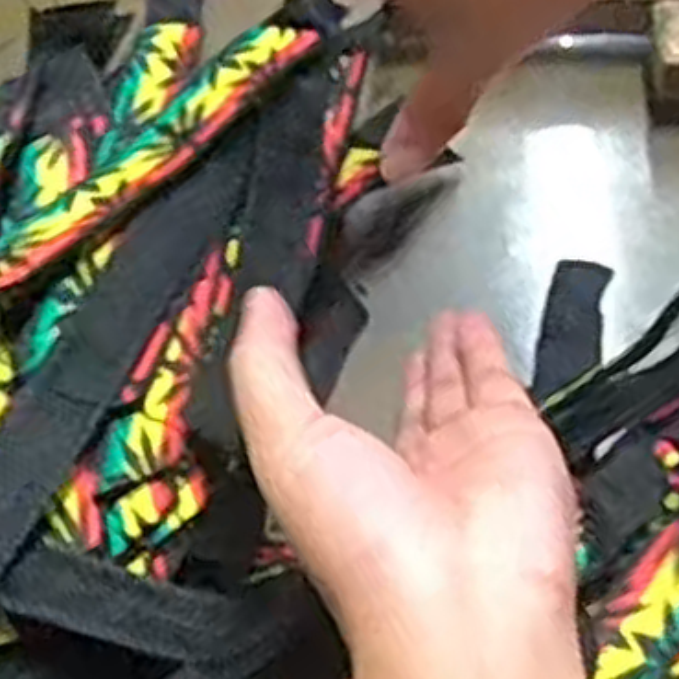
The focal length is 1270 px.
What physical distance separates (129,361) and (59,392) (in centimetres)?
2.4

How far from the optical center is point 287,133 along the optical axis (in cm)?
47.9

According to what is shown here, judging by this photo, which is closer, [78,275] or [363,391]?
[78,275]

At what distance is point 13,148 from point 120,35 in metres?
0.076

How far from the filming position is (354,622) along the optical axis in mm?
286

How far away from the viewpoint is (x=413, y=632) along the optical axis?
0.280 metres

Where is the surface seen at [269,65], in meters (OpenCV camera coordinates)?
(-0.027, -0.105, 0.485)

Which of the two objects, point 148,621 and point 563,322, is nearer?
point 148,621

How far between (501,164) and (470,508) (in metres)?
0.257

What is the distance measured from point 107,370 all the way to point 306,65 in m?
0.150

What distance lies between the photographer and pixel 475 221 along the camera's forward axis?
1.680 feet

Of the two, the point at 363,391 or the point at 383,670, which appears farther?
the point at 363,391

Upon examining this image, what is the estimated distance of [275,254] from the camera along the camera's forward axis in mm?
460

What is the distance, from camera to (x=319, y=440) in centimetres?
31.2

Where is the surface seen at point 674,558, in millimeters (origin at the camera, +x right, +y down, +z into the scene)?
(94, 62, 354)

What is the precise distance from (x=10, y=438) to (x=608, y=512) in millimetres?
181

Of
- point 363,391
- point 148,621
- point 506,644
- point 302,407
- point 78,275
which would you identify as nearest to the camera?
point 506,644

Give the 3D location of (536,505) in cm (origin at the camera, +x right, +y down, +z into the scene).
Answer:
(4.7, 3.9, 30.0)

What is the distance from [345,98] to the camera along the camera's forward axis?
49.3 cm

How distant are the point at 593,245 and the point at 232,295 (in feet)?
0.484

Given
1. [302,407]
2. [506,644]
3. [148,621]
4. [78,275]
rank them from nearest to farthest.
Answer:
[506,644] → [302,407] → [148,621] → [78,275]

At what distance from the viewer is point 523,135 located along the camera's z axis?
0.532m

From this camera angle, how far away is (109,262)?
0.436 meters
